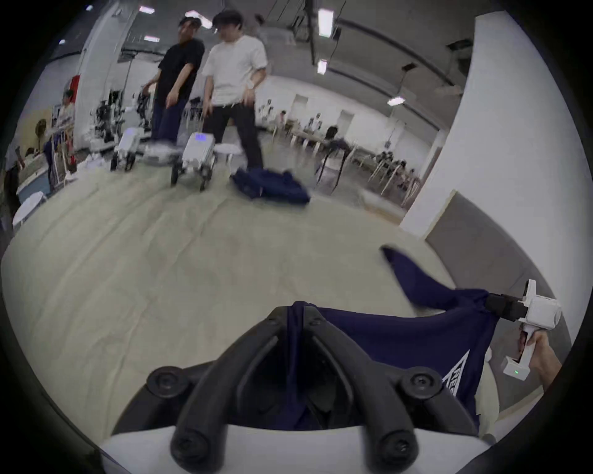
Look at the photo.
depth to the spot at pixel <176, 166> (millimeters): 512
greater camera distance (the spot at pixel <416, 293>, the spot at pixel <325, 198>): spot at pixel <325, 198>
the spot at pixel <293, 239> depth value (millimeters): 504
the spot at pixel <296, 267> range from camera (millimeters): 418
camera-to-spot at pixel <200, 341> distance (millimeters): 219
the spot at pixel <404, 278> distance from lens (millimeters): 498
